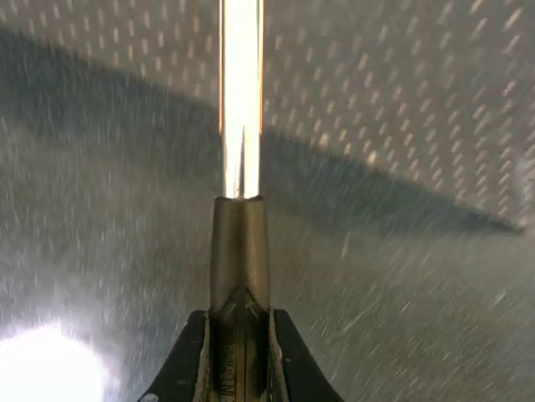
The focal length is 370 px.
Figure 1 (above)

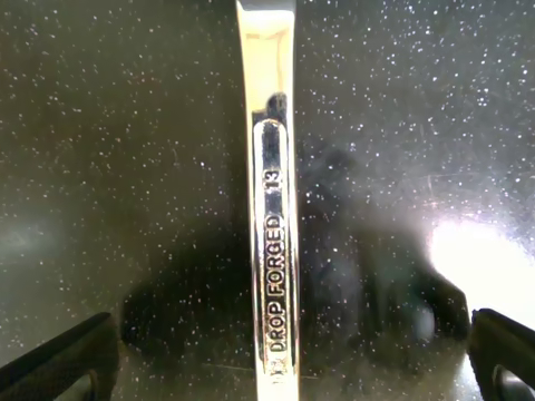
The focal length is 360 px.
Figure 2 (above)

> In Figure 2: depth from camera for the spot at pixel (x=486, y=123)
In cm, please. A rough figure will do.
10
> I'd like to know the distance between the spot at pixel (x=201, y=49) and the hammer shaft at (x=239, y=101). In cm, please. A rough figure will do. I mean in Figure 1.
24
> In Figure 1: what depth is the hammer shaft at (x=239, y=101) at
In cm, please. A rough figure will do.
8
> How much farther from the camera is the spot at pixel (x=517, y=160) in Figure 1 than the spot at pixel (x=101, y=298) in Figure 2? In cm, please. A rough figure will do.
23
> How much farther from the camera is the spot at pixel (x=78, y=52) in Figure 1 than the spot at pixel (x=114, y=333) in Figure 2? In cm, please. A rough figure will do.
22
